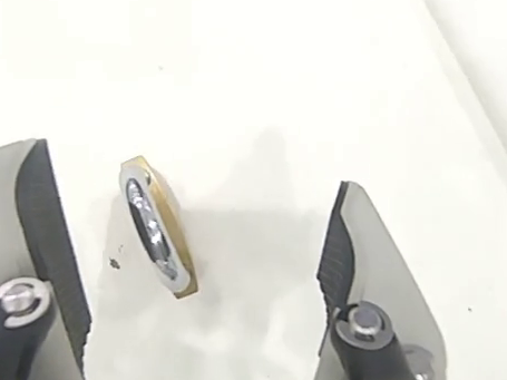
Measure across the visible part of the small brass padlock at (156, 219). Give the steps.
Physical span ≈ 4.9 cm
Endpoints: (136, 156), (182, 298)
Span in pixels = √((182 - 136)² + (298 - 156)²) = 149 px
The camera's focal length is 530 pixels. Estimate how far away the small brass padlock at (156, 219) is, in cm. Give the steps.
Distance from the camera = focal length · physical span / span in pixels = 530 · 4.9 / 149 = 17.4 cm
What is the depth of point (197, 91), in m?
0.20
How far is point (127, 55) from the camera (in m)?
0.20
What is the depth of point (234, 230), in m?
0.20
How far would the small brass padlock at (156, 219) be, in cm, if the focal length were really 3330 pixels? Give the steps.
Distance from the camera = focal length · physical span / span in pixels = 3330 · 4.9 / 149 = 109.5 cm
